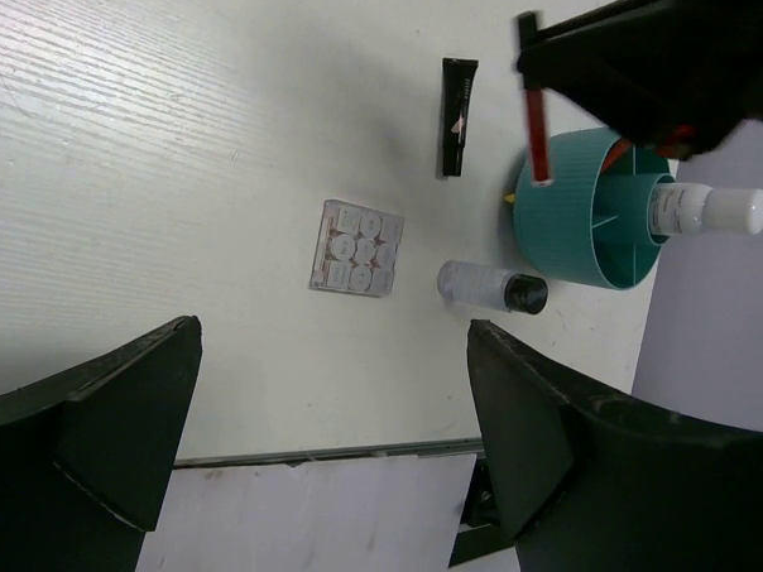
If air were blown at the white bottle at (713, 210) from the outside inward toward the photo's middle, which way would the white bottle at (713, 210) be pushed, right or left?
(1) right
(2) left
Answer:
2
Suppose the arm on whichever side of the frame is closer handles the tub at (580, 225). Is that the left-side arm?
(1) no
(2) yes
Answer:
1
